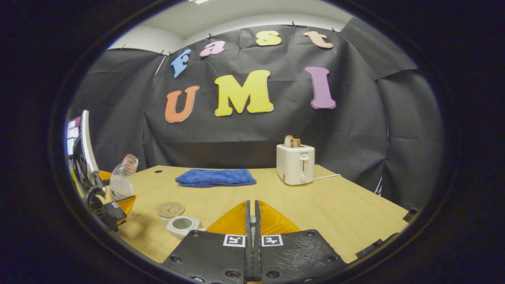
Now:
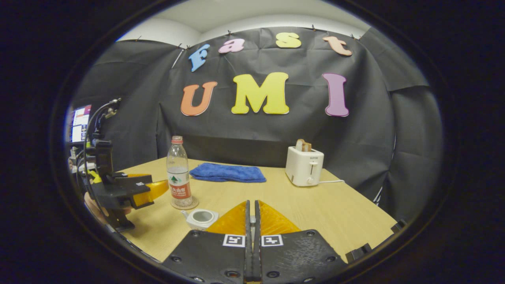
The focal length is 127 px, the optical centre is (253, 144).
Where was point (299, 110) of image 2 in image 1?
[284, 106]
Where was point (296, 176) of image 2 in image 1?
[287, 174]
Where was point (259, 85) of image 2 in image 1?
[241, 84]
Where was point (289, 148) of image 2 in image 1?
[278, 146]
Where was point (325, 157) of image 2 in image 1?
[316, 151]
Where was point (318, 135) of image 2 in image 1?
[306, 129]
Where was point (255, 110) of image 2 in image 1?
[239, 110]
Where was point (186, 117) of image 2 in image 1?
[170, 124]
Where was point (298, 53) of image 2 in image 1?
[279, 50]
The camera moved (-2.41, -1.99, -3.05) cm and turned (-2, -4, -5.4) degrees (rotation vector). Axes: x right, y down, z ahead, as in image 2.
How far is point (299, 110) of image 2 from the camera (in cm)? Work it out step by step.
Same point in image 1: (284, 106)
Lens distortion: too large to triangulate
Estimated depth ≈ 65.0 cm
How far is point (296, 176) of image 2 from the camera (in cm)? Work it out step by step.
Same point in image 1: (287, 174)
Lens distortion: too large to triangulate
Estimated depth ≈ 48.1 cm
